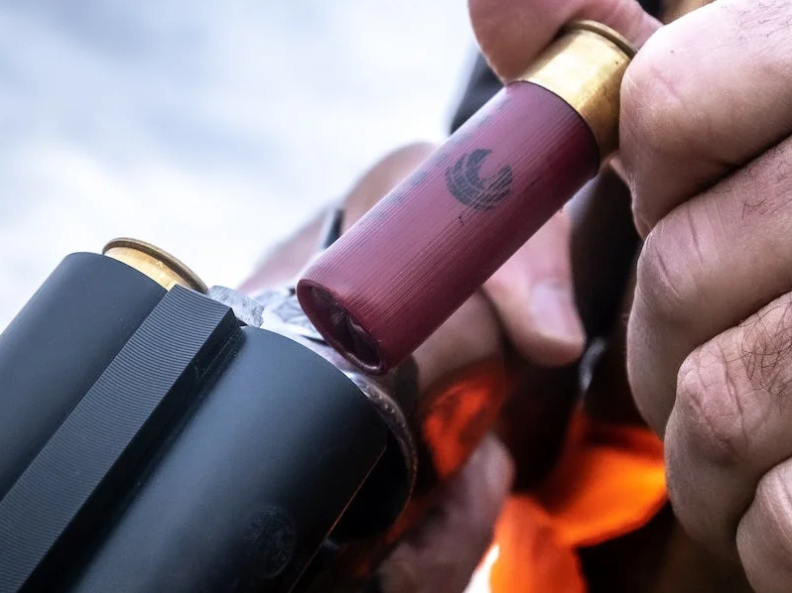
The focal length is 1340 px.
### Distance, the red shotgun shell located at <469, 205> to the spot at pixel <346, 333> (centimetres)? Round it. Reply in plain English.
Going straight from the red shotgun shell located at <469, 205> to the spot at pixel <346, 333> covers 3 centimetres.

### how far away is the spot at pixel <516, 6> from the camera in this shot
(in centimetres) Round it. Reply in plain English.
The spot at pixel <516, 6> appears at a camera distance of 24 centimetres.

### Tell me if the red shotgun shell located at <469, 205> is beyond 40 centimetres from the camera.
No.

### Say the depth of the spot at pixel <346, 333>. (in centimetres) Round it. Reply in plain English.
In camera coordinates, the spot at pixel <346, 333> has a depth of 20 centimetres.

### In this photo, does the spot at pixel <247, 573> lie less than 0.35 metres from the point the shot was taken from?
Yes.

